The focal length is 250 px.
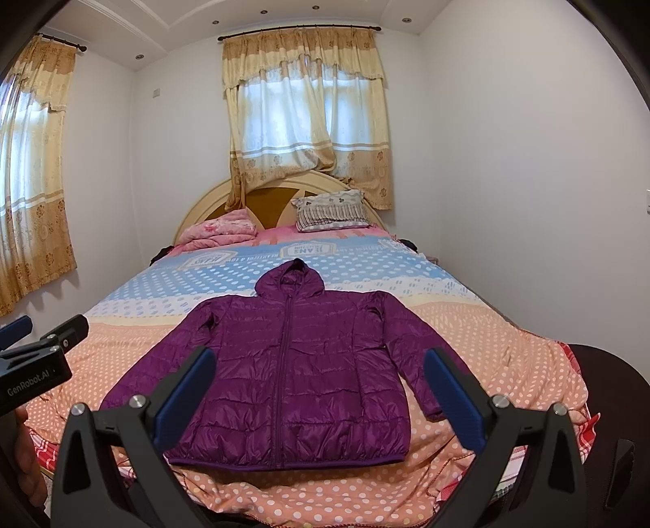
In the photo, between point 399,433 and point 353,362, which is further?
point 353,362

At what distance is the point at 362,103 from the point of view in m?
1.753

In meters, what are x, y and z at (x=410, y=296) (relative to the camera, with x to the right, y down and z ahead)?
(0.281, 0.060, 0.729)

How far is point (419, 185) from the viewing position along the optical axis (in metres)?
2.013

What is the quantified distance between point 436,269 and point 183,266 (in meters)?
1.266

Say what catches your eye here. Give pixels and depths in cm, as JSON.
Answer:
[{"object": "pink folded blanket", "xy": [219, 233], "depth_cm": 164.6}, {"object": "striped pillow", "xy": [331, 211], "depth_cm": 187.1}]

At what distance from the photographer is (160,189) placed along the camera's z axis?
1957 millimetres

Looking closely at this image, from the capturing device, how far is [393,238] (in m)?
1.563

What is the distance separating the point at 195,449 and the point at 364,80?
8.142ft

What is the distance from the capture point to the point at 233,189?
1.931 metres

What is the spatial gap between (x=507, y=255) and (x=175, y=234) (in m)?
2.700

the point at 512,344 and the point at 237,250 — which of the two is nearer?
the point at 512,344

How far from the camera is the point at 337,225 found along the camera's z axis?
1.824 metres

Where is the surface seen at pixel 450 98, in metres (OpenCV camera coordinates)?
(1.043, -1.407, 1.388)

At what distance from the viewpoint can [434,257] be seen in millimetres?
2240

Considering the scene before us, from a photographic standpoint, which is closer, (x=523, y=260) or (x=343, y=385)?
(x=343, y=385)

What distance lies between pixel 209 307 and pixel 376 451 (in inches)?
23.04

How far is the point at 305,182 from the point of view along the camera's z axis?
1976 mm
